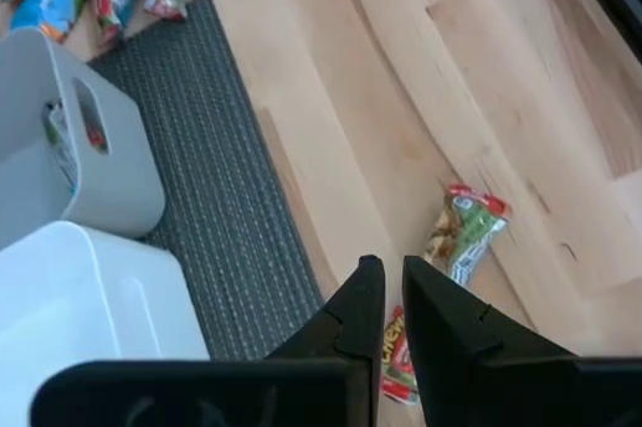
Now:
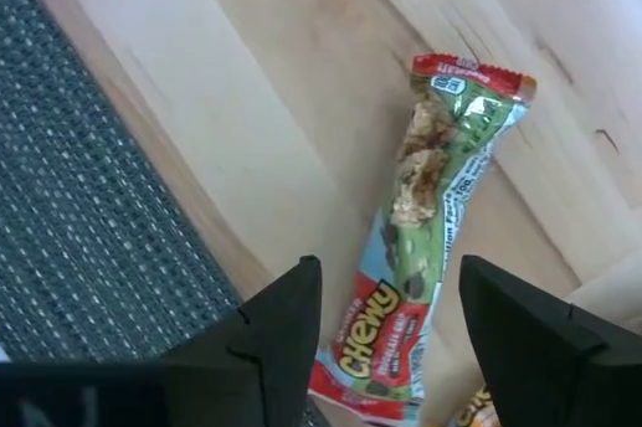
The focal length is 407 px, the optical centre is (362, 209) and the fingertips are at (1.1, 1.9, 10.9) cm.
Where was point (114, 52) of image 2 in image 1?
[290, 163]
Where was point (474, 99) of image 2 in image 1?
[476, 213]
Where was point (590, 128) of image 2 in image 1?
[557, 241]
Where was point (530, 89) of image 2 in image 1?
[511, 212]
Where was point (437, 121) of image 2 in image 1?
[452, 221]
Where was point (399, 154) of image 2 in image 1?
[428, 236]
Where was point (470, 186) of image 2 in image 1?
[471, 264]
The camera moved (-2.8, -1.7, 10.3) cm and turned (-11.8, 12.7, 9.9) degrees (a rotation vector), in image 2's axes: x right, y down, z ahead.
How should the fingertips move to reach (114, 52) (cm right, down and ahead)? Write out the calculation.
Same point in image 1: (290, 163)
Lens distortion: small
With the camera's turn undone = (290, 163) rotated by (11.8, -12.7, -9.9) degrees = (170, 92)
Parallax in x = 170 - 114 = 56 px
Pixels from centre = 170 - 362 = -192 px
Depth = (focal length * move right - pixels from centre * move ahead) / parallax = (407 * (-2.8) - (-192) * 10.3) / 56 = (-1139.6 - (-1977.6)) / 56 = 838 / 56 = 15.0 cm
Right of the camera = (x - centre x) * depth / focal length = (114 - 362) * 15.0 / 407 = -9.1 cm
Down from the camera = (y - centre y) * depth / focal length = (52 - 209) * 15.0 / 407 = -5.8 cm
Offset = (right, down, depth) - fingertips = (-9.1, -5.8, 15.0) - (1.1, 1.9, 10.9) = (-10.2, -7.7, 4.1) cm
Between the fingers? no
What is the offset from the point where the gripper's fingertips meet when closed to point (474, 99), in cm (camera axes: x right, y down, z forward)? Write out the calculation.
Same point in image 1: (476, 213)
Lens distortion: small
With the camera's turn undone = (476, 213) rotated by (11.8, -12.7, -9.9) degrees = (376, 118)
Parallax in x = 376 - 474 = -98 px
Pixels from centre = 376 - 362 = 14 px
Depth = (focal length * move right - pixels from centre * move ahead) / parallax = (407 * (-2.8) - 14 * 10.3) / (-98) = (-1139.6 - 144.2) / (-98) = -1283.8 / (-98) = 13.1 cm
Right of the camera = (x - centre x) * depth / focal length = (474 - 362) * 13.1 / 407 = 3.6 cm
Down from the camera = (y - centre y) * depth / focal length = (99 - 209) * 13.1 / 407 = -3.5 cm
Offset = (right, down, depth) - fingertips = (3.6, -3.5, 13.1) - (1.1, 1.9, 10.9) = (2.5, -5.4, 2.2) cm
Between the fingers? no
